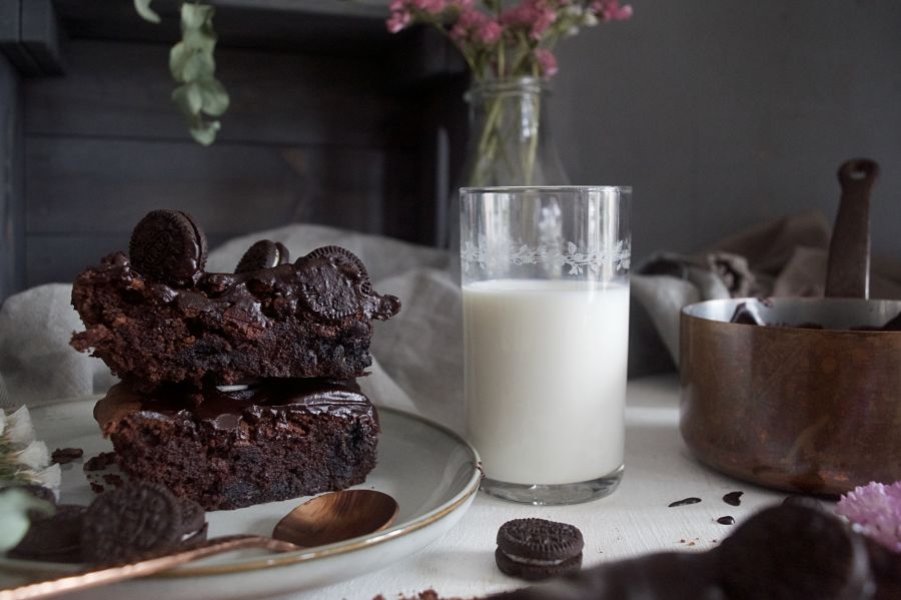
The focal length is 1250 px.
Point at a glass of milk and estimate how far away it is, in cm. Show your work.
Location: (547, 337)
Opposite edges: (544, 189), (550, 502)
Size in pixels = sqrt((550 - 544)^2 + (502 - 189)^2) = 313 px
True size: about 11.9 cm
Distance from the camera = focal length * true size / size in pixels = 1250 * 11.9 / 313 = 47.5 cm
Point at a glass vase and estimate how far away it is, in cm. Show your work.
Location: (505, 145)
Opposite edges: (453, 277), (533, 77)
Size in pixels = sqrt((533 - 453)^2 + (277 - 77)^2) = 215 px
True size: about 11.5 cm
Distance from the camera = focal length * true size / size in pixels = 1250 * 11.5 / 215 = 66.9 cm
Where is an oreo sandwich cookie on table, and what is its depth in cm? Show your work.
Location: (539, 549)
Opposite edges: (497, 549), (582, 548)
Size in pixels = sqrt((582 - 497)^2 + (549 - 548)^2) = 85 px
True size: about 2.8 cm
Distance from the camera = focal length * true size / size in pixels = 1250 * 2.8 / 85 = 41.2 cm
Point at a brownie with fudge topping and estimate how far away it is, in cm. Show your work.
Location: (225, 310)
Opposite edges: (72, 304), (390, 316)
Size in pixels = sqrt((390 - 72)^2 + (316 - 304)^2) = 318 px
True size: about 11.3 cm
Distance from the camera = focal length * true size / size in pixels = 1250 * 11.3 / 318 = 44.4 cm
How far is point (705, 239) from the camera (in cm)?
82.0
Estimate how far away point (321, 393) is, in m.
0.470
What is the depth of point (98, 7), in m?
0.641
